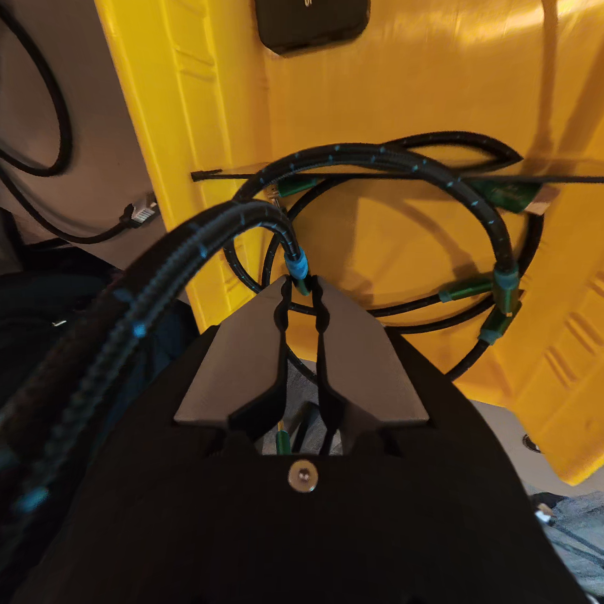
Query: Who is nearer to the camera, pixel x=212, y=27 or pixel x=53, y=230?
(1) pixel x=53, y=230
(2) pixel x=212, y=27
Result: (2)
Query: I'd like the distance from the camera to pixel x=427, y=422.
(1) 45 millimetres
(2) 64 millimetres
(3) 31 millimetres
Result: (2)
Query: Check the photo: how much farther is pixel x=71, y=138 than pixel x=386, y=203?
(1) 29 millimetres
(2) 65 millimetres
Result: (2)
